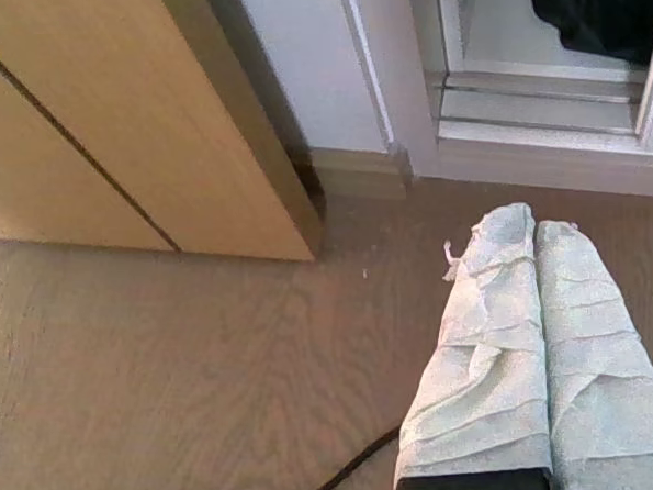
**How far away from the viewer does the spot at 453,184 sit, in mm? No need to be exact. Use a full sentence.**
The spot at 453,184 appears at a camera distance of 819 millimeters.

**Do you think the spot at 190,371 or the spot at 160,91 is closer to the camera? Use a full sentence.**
Of the spot at 190,371 and the spot at 160,91, the shallower in depth is the spot at 160,91.

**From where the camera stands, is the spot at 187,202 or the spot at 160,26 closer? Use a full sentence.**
Of the spot at 187,202 and the spot at 160,26, the one in front from the camera's view is the spot at 160,26.

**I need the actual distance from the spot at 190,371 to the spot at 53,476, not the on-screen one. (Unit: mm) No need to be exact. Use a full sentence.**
The distance of the spot at 190,371 from the spot at 53,476 is about 169 millimeters.

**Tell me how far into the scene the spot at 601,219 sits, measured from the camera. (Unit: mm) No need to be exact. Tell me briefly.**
The depth of the spot at 601,219 is 760 millimeters.

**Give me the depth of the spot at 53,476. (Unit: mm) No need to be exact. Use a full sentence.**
Relative to the camera, the spot at 53,476 sits at a depth of 785 millimeters.

